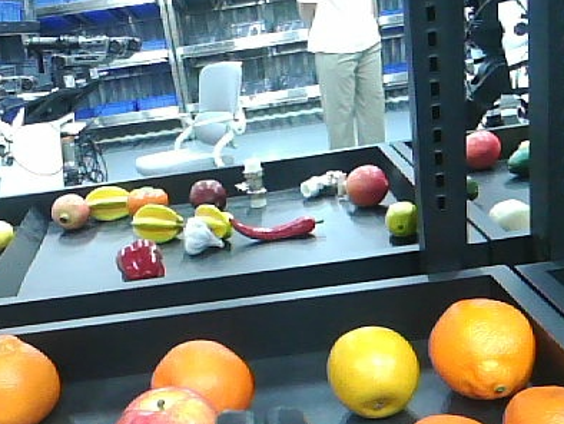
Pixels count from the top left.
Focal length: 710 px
Input: What's the z-distance of the red fruit at (481, 143) from the camera? A rough figure will do.
Output: About 57 inches from the camera.
Input: Distance of the lemon at (374, 365) from the lens? A rough figure will do.
Output: The depth is 25 inches.
Input: To pick up the lemon at (374, 365), how wide is it across? A rough figure will do.
Output: Approximately 3 inches.
Input: How far does the lemon at (374, 365) sit from the red fruit at (481, 143)? A rough figure will do.
Output: Straight line: 38 inches.
